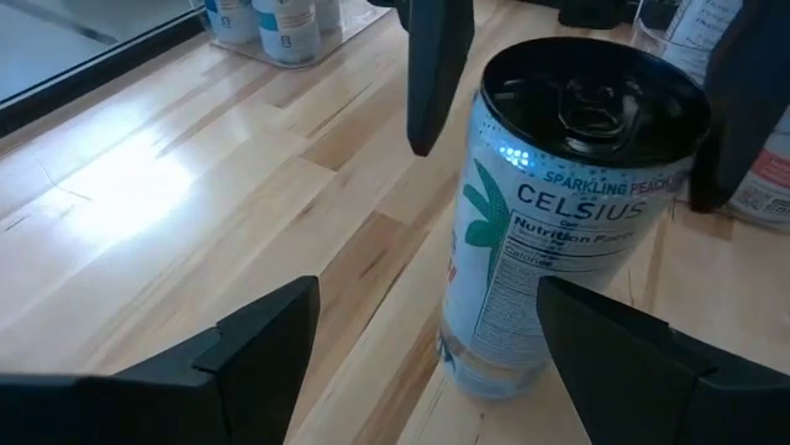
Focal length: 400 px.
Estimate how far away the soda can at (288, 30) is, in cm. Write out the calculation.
Physical size ≈ 5.7 cm
Endpoints: (261, 35), (318, 26)
Size in pixels = sqrt((318 - 261)^2 + (35 - 26)^2) = 58 px
Distance = focal length * physical size / size in pixels = 400 * 5.7 / 58 = 39.3 cm
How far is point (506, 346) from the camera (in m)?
0.152
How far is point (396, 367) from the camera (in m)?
0.213
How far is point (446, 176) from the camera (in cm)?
30.5
